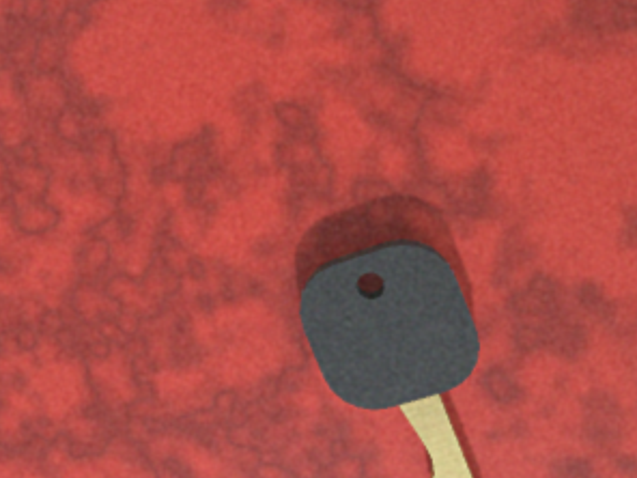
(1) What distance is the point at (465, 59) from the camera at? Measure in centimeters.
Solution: Estimated at 13.3 cm.
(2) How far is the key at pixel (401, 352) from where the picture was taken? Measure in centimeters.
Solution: Maybe 14.0 cm.
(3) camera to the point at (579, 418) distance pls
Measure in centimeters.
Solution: Depth: 14.6 cm.
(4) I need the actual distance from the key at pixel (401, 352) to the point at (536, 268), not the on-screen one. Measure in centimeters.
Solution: Just about 2.2 cm.
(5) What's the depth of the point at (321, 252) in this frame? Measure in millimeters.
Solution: I'd estimate 141 mm.
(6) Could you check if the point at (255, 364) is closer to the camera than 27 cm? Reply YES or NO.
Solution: YES
